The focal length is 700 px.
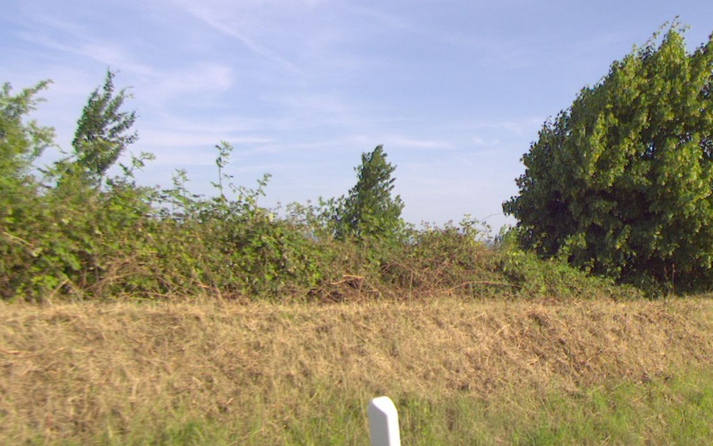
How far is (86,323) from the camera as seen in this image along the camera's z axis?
13.4 feet

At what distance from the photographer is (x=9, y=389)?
11.3ft

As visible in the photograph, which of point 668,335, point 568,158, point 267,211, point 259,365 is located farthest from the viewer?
point 568,158

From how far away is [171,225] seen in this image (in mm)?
7194

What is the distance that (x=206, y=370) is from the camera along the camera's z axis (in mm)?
4031

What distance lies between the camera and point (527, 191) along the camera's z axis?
44.9 ft

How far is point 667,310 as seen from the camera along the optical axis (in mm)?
7270

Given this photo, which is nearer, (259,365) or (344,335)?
(259,365)

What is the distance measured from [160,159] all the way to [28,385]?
3048mm

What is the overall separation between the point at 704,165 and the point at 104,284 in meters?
10.6

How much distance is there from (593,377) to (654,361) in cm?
99

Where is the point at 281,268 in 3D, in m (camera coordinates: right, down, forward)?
(-0.77, 0.47, 7.48)

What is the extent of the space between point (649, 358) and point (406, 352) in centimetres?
266

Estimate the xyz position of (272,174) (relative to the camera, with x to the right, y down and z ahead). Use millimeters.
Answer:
(-930, -519, 8219)

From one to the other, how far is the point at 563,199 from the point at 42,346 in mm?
11764

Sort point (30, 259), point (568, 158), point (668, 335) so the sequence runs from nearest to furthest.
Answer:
point (30, 259), point (668, 335), point (568, 158)

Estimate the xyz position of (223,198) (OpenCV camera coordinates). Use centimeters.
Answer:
(-136, -23, 759)

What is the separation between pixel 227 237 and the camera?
24.6 ft

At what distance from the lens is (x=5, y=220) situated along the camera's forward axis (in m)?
6.08

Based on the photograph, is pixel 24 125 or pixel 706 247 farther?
pixel 24 125

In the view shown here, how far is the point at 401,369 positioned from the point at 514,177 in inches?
390

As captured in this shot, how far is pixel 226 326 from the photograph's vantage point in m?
4.43

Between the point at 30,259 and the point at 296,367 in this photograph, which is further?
the point at 30,259
